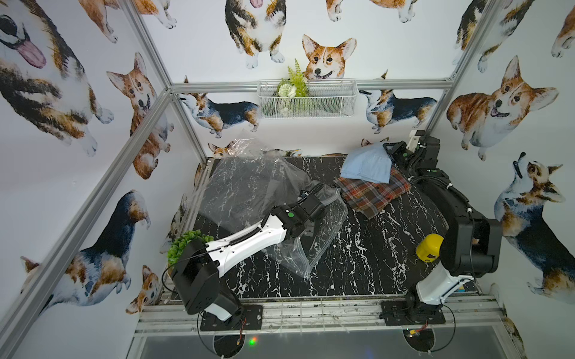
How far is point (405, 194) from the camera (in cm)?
107.4
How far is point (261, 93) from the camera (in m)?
0.950
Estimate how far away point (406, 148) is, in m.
0.797
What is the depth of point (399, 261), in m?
0.878
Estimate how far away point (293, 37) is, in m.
0.831
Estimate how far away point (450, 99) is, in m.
0.988
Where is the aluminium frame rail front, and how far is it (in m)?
(482, 312), 0.777 m
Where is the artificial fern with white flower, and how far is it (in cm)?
(291, 91), 82.9 cm
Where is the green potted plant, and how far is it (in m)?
(196, 235), 0.759 m
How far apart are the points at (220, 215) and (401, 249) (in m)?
0.786
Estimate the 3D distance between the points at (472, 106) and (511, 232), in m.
0.486
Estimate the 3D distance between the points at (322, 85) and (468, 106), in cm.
59.6
